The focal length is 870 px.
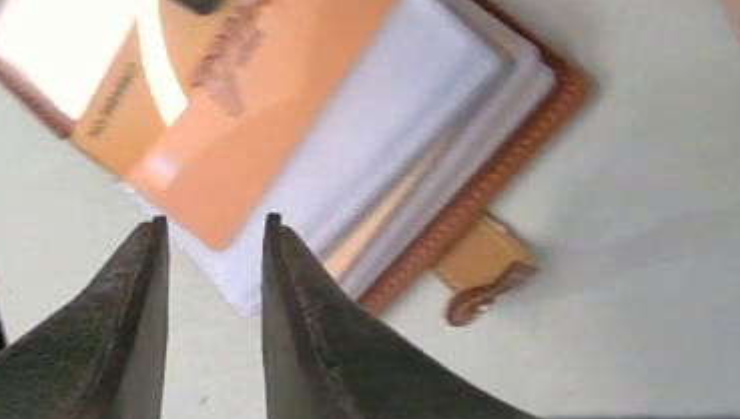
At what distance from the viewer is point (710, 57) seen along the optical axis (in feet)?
0.685

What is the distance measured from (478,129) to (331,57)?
38 millimetres

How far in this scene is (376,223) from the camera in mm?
219

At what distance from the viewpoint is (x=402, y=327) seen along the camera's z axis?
243mm

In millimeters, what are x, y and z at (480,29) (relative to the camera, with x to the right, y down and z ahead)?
(24, -42, 203)

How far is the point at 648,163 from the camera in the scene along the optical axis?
8.57 inches

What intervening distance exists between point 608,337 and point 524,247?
0.098 feet

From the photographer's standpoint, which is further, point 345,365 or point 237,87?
point 237,87

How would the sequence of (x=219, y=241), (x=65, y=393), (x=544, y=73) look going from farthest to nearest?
(x=219, y=241) → (x=544, y=73) → (x=65, y=393)

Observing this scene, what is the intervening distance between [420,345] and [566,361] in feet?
0.122

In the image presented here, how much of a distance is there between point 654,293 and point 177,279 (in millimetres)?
129

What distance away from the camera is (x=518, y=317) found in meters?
0.234

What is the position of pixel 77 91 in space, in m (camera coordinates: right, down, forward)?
(-0.081, -0.032, 0.228)

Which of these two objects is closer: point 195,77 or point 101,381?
point 101,381

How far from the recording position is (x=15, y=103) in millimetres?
255

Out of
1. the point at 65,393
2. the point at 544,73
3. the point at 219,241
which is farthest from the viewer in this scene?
the point at 219,241

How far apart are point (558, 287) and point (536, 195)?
24 millimetres

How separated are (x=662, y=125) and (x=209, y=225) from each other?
11.3 cm

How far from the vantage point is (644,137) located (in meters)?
0.216

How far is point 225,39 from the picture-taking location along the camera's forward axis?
214 millimetres

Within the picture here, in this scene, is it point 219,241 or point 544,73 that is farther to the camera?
point 219,241

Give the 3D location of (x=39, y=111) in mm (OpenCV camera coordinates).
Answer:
(-95, -28, 236)

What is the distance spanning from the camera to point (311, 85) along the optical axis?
0.211 meters
